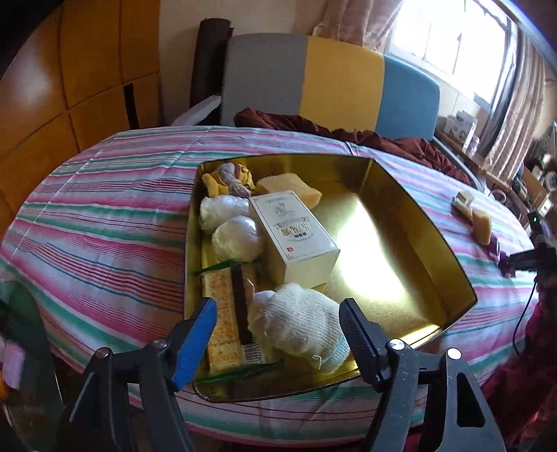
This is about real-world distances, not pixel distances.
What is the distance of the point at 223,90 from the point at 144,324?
102.4 cm

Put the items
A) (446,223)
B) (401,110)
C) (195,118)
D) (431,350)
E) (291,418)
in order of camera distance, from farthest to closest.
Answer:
(401,110), (195,118), (446,223), (431,350), (291,418)

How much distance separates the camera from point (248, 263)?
0.193 meters

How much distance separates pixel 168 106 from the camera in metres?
1.044

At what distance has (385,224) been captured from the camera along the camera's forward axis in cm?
28.3

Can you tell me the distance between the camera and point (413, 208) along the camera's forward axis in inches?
9.59

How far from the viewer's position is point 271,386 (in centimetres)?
14.5

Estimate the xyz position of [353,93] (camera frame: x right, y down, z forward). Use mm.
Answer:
(352, -693, 759)

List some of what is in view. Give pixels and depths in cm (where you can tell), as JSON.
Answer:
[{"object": "white rolled sock", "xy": [299, 323], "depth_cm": 13.1}, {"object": "gold tin box", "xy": [397, 214], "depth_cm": 27.7}, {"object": "small sponge", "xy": [482, 226]}, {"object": "cracker pack", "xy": [225, 320], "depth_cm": 15.8}, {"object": "yellow sponge", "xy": [297, 184], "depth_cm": 26.3}, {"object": "white carton", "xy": [296, 233], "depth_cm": 18.2}]

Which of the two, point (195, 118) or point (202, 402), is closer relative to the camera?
point (202, 402)

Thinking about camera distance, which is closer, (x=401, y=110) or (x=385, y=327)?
(x=385, y=327)

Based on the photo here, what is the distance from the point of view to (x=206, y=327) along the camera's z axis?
0.095m

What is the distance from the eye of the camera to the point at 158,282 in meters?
0.199

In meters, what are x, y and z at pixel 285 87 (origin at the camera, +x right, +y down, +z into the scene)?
(0.037, -0.705, 0.776)

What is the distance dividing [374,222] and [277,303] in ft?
0.698

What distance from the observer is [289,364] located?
15.7 centimetres

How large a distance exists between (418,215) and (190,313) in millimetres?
280

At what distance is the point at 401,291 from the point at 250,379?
18.7 cm
